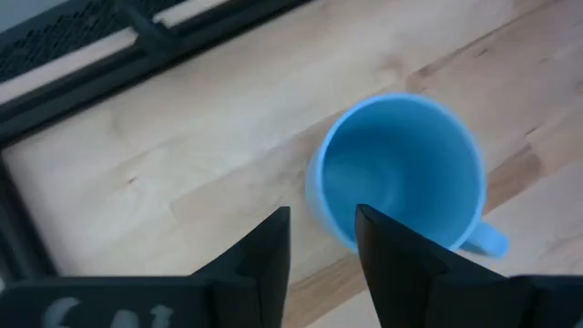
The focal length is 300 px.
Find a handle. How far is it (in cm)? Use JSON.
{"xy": [486, 242], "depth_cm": 15.8}
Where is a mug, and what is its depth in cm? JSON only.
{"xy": [395, 162], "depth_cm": 22.3}
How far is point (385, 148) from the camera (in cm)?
22.1
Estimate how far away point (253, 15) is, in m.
0.229
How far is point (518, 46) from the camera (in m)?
0.262
